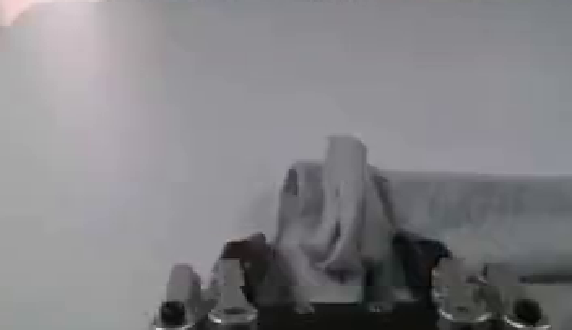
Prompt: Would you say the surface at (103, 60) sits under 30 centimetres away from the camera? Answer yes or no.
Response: No.

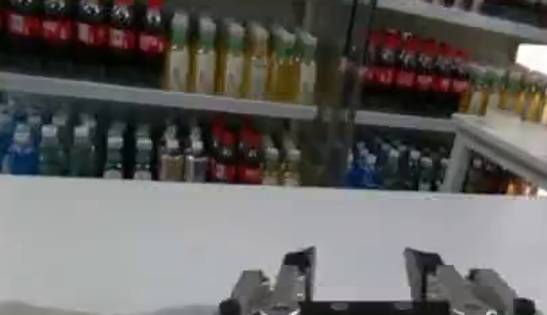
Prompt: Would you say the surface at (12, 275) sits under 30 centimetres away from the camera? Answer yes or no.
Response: No.

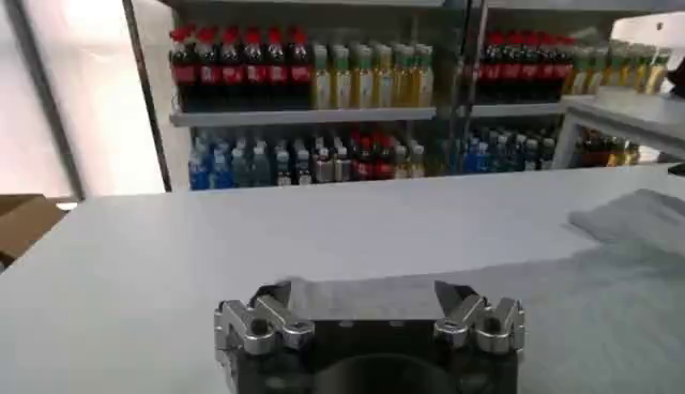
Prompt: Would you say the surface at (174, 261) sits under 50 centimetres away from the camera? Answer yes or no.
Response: Yes.

